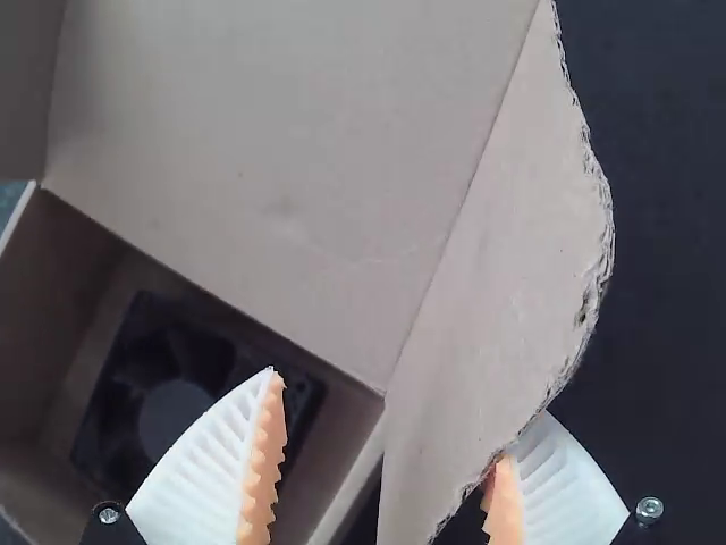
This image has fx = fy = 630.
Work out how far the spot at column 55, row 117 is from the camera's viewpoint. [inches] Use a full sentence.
The distance from the camera to the spot at column 55, row 117 is 8.3 inches.

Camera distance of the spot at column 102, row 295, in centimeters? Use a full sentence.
Seen from the camera, the spot at column 102, row 295 lies at a depth of 29.9 centimeters.

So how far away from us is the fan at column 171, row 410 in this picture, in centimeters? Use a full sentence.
The fan at column 171, row 410 has a depth from the camera of 25.4 centimeters.

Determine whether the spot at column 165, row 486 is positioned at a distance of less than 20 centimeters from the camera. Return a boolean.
True

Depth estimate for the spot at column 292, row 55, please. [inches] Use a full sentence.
Looking through the camera, the spot at column 292, row 55 is about 6.8 inches away.

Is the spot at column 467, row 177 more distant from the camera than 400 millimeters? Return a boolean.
False

